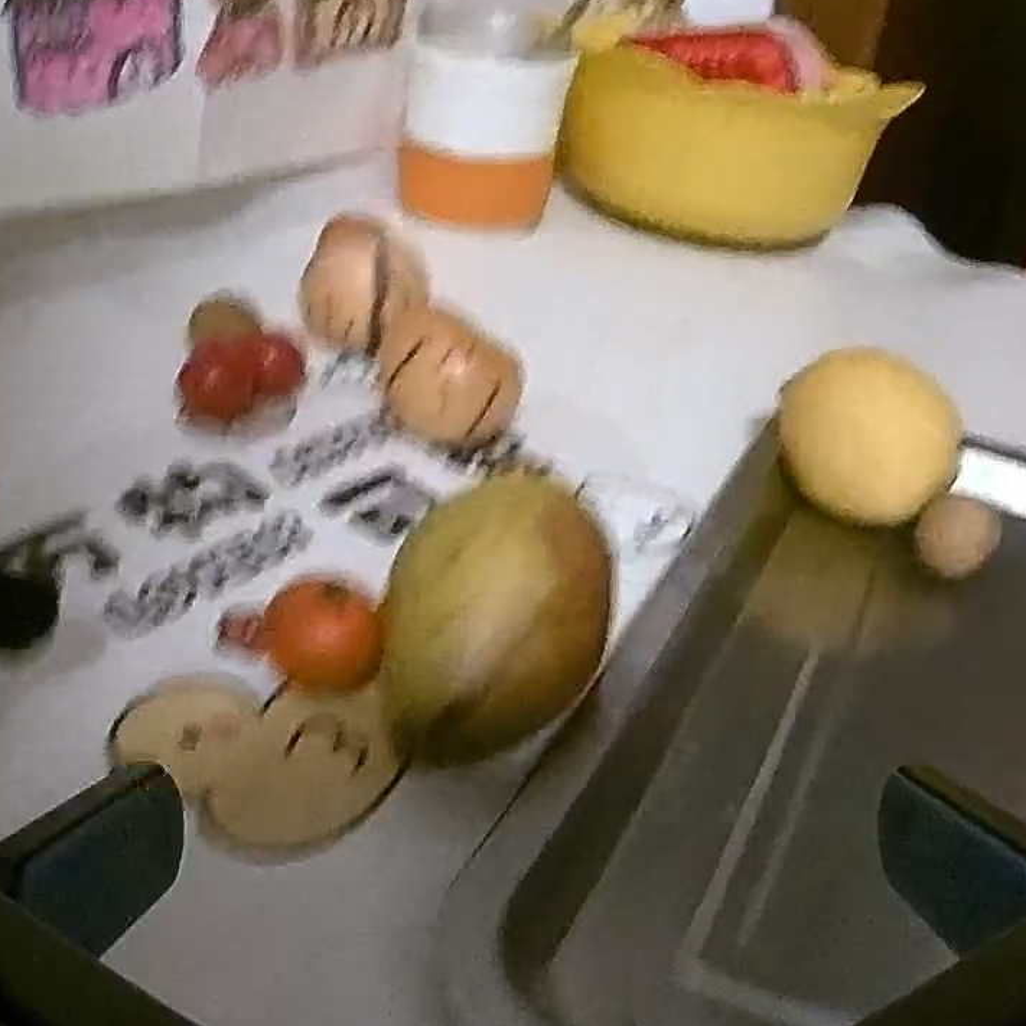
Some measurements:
<question>Which image half, right or left, should the arm drop a lid in so it is on the other side from the small brown round fruit @ x=954, y=537? Format: JSON</question>
<answer>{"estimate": "left"}</answer>
<question>Would shifting the small brown round fruit @ x=954, y=537 a little to the left in the picture bring it closer to the orange-and-white cup @ x=489, y=87 there? Format: JSON</question>
<answer>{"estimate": "yes"}</answer>
<question>To push the metal tray @ x=681, y=889 off the farther of the photo's left and right edges, which side of it do I poke, right or left? Format: JSON</question>
<answer>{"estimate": "right"}</answer>
